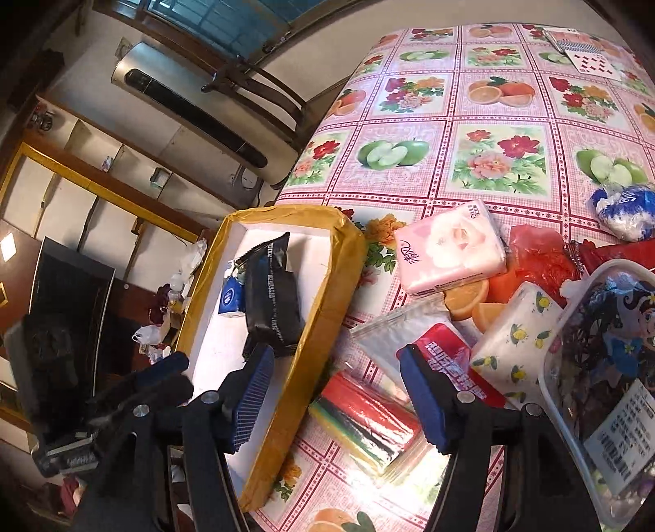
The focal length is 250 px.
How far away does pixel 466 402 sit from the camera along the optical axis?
2.78 inches

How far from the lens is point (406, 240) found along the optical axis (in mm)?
179

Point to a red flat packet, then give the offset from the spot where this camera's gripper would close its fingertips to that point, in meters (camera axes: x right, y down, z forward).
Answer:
[450,360], offset (0.067, 0.010, 0.002)

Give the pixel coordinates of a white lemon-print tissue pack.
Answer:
[516, 344]

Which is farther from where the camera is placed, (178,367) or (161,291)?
(161,291)

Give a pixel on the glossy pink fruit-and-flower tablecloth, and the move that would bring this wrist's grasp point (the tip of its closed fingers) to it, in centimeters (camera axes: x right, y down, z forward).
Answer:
(450,123), offset (12.6, -20.9, 8.3)

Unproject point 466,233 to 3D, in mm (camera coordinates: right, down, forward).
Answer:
(88, -32, 151)

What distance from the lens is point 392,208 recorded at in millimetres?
225

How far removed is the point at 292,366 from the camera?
175 millimetres

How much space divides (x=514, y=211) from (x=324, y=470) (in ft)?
0.855

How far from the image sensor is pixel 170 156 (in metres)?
1.489

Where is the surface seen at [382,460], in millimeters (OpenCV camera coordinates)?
(32, 121, 137)

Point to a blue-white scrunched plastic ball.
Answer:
(626,213)

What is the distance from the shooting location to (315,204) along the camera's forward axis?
0.285 meters

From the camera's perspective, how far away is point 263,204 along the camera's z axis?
2.057 m

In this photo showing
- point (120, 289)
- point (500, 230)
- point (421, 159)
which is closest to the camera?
point (500, 230)

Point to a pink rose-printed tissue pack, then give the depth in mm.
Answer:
(448,248), 156 mm

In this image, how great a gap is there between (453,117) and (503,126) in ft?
0.197

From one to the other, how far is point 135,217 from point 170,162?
0.506 meters

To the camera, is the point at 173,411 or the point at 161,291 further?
the point at 161,291

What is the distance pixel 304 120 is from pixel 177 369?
125.1cm

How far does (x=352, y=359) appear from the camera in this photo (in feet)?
0.649
